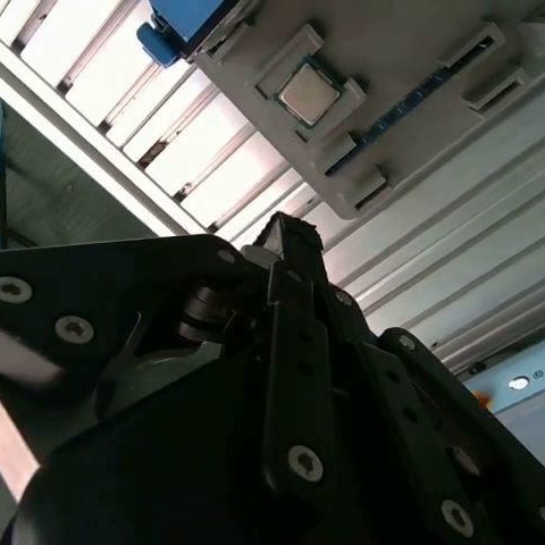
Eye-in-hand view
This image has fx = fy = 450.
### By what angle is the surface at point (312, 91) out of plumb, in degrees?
About 90 degrees

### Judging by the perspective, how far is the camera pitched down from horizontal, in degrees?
About 59 degrees

